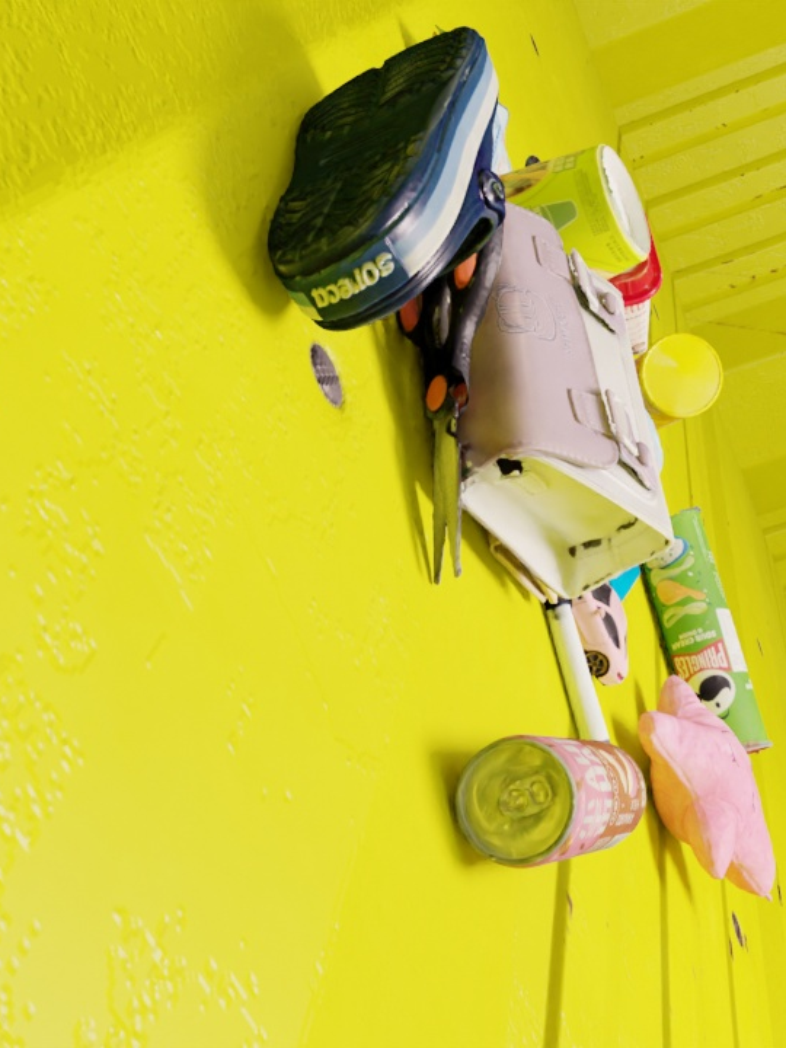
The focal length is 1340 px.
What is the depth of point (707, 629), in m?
1.22
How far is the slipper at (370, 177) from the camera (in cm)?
63.9
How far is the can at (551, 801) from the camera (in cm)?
63.8
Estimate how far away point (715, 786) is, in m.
0.97
